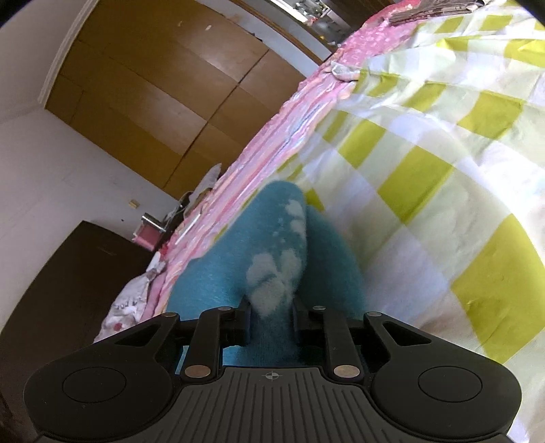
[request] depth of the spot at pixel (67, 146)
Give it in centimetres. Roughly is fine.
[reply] I'd estimate 173 cm.
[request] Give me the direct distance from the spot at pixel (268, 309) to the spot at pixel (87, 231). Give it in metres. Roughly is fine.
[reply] It's about 1.76 m.
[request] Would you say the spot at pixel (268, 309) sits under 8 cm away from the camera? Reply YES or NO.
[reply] NO
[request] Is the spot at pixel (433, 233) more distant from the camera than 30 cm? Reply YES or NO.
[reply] NO
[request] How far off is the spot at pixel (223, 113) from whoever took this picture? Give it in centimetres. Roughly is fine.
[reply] Close to 200 cm.
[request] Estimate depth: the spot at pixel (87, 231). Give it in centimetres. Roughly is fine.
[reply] Estimated at 137 cm.
